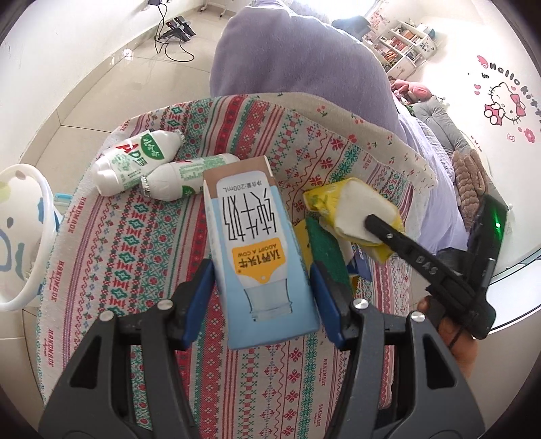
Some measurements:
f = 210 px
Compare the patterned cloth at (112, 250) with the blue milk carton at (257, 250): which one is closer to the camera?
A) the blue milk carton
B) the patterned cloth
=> A
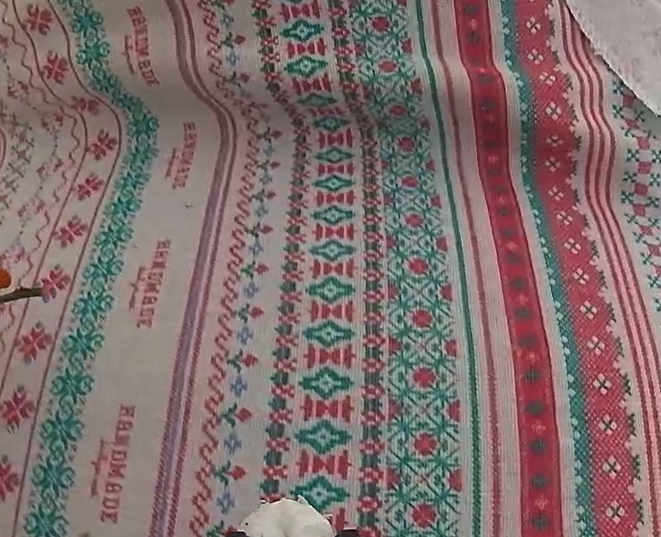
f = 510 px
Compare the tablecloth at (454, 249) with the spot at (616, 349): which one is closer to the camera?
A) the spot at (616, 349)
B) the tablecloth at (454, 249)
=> A
